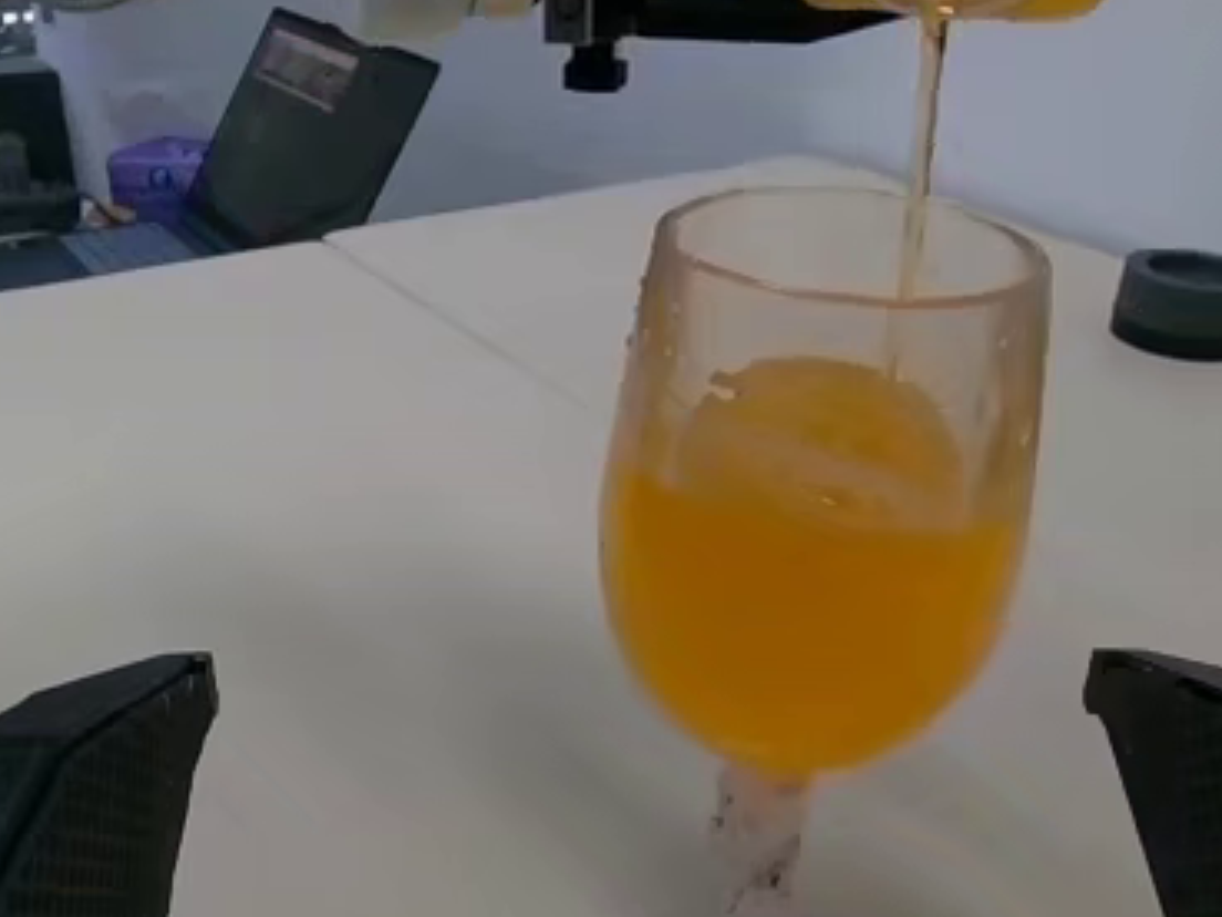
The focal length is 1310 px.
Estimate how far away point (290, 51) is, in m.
1.058
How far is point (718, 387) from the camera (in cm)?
19.6
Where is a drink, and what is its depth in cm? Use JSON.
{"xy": [815, 553], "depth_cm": 19.5}
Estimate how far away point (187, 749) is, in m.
0.097
